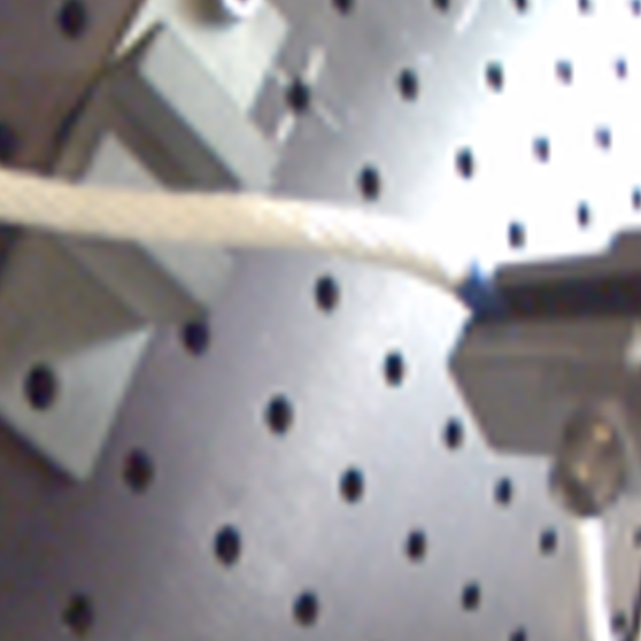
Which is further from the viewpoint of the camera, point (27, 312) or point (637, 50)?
point (637, 50)

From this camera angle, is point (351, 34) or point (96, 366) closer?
point (96, 366)

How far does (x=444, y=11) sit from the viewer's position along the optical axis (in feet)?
0.718

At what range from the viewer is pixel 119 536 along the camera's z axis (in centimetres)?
15.5

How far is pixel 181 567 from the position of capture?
0.533 feet

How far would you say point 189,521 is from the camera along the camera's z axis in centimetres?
16.4

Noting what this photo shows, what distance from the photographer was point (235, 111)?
0.140 metres

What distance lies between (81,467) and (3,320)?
0.025 m

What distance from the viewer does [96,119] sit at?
0.149m

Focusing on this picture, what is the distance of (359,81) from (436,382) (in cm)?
6.0

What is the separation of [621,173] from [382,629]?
146 mm

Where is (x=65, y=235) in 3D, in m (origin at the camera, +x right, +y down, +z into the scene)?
(-0.046, -0.012, 0.143)

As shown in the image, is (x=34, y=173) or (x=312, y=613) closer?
(x=34, y=173)

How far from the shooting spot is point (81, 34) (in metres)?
0.168

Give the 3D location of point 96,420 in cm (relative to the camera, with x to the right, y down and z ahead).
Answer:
(-4.2, 1.4, 14.9)

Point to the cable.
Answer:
[127, 212]

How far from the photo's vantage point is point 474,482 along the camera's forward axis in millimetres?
215
